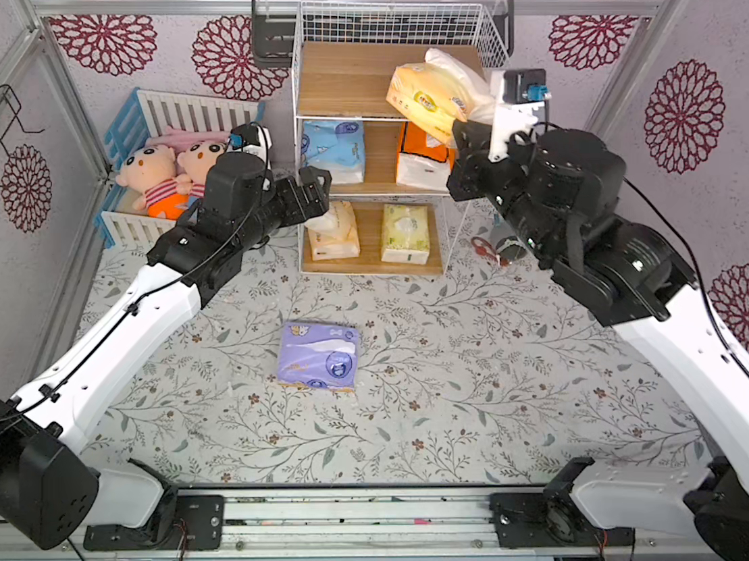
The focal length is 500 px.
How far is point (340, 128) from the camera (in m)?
0.91
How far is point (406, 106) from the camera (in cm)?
65.6
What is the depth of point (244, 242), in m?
0.60
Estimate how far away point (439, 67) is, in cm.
64.7
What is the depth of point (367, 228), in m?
1.09
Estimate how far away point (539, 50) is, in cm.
106.1
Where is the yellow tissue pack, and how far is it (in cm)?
(440, 92), 61.3 cm
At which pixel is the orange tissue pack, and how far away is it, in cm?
(416, 167), 80.7 cm
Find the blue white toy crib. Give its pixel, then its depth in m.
(169, 111), 1.120 m
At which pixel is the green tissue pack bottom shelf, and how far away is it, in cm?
(406, 228), 103.2 cm
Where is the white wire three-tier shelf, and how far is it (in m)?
(386, 91), 0.678 m
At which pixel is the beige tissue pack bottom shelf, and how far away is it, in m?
(333, 235), 1.031 m
